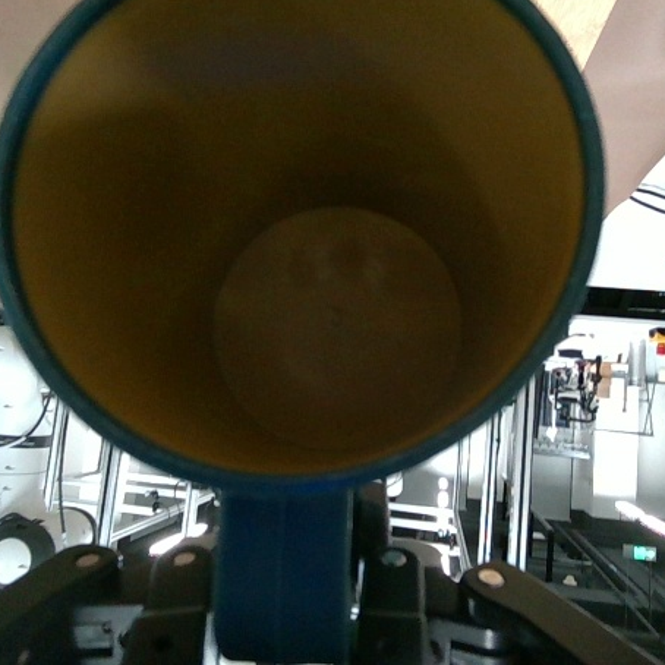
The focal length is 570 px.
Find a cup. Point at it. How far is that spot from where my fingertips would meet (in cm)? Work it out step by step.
Where the fingertips would meet: pixel (324, 534), depth: about 16.4 cm
Cup: pixel (298, 226), depth: about 15.5 cm
Forward = object depth - fingertip depth = 15.5 - 16.4 = -0.9 cm
Right of the fingertips: about -0.7 cm
Down from the fingertips: about -8.8 cm
Distance = sqrt(forward^2 + right^2 + down^2) = sqrt((-0.9)^2 + (-0.7)^2 + (-8.8)^2) = 8.9 cm
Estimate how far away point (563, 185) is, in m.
0.08
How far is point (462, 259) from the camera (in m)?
0.14
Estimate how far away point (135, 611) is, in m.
0.10
